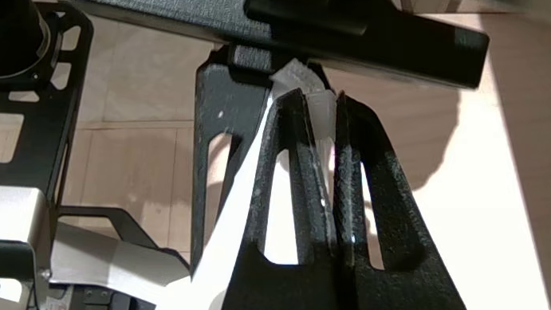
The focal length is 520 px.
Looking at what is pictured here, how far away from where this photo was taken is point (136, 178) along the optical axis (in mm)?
1298

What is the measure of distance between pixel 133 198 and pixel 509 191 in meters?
1.06

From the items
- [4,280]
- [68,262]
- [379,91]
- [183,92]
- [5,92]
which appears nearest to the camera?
[379,91]

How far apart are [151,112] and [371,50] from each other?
1.29 metres

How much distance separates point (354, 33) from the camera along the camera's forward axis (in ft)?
0.54

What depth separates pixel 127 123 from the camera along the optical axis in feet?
4.55

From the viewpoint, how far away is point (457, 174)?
35.5cm

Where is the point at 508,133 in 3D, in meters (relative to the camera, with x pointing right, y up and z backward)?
(0.168, 0.016, -0.368)

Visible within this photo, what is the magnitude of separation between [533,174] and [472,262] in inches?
3.17

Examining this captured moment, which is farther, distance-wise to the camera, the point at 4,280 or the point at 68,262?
the point at 68,262

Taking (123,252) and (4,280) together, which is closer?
(4,280)

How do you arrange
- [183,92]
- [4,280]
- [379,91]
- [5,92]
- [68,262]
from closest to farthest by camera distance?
1. [379,91]
2. [4,280]
3. [5,92]
4. [68,262]
5. [183,92]

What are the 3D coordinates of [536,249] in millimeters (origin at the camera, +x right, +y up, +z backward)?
(168, -60, -331)

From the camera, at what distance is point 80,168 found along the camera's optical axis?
132.0 cm

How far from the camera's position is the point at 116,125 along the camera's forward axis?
4.534 ft

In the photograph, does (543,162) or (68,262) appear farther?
(68,262)

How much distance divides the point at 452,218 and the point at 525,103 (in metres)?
0.11

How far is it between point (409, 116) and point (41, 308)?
402 mm

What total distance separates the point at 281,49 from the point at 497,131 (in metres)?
0.26

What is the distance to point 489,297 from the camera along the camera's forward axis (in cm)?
31.9

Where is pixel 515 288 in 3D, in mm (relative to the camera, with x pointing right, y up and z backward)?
(149, -83, -321)

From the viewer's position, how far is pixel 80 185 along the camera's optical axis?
51.09 inches

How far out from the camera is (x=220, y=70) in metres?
0.17
